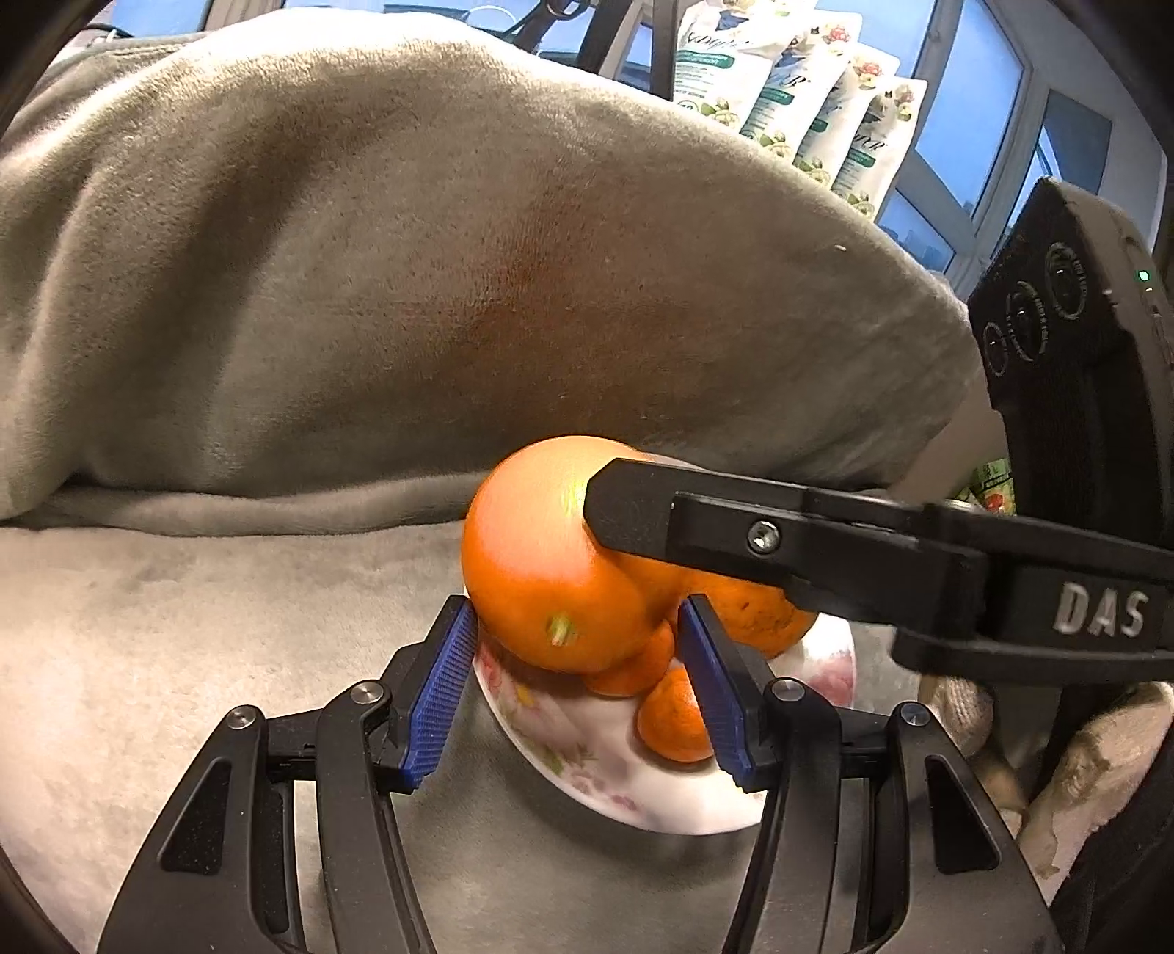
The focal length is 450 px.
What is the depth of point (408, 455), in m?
0.186
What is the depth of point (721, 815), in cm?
11.3
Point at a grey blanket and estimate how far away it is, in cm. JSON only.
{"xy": [312, 263], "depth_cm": 11.2}
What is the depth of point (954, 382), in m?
0.278
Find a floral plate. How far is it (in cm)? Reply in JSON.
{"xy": [577, 737], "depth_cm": 13.4}
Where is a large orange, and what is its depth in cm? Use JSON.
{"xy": [569, 604], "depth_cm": 9.7}
